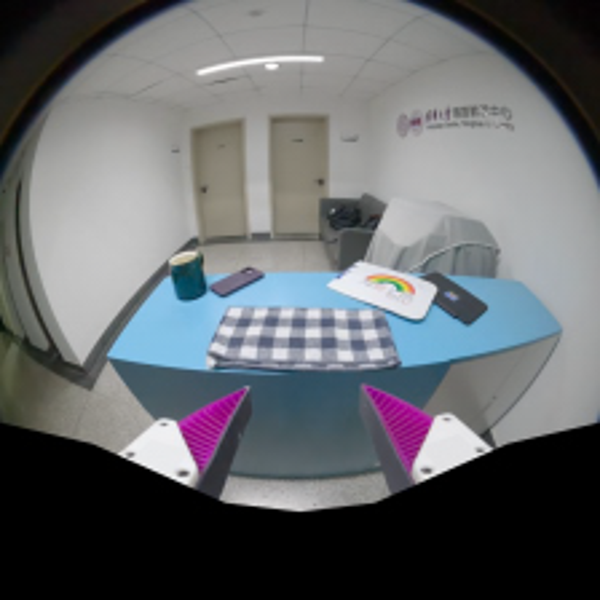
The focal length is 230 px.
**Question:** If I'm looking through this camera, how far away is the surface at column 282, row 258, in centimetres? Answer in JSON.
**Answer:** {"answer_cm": 316.4}

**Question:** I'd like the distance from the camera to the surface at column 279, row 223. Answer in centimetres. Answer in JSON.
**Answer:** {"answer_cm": 387.7}

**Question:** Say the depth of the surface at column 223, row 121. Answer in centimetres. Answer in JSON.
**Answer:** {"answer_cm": 282.5}

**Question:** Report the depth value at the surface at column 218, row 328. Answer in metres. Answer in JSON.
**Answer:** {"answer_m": 0.492}

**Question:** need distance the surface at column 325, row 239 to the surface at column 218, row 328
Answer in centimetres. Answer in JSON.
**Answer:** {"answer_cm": 268.8}

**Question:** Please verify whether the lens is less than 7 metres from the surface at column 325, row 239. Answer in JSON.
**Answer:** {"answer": true}

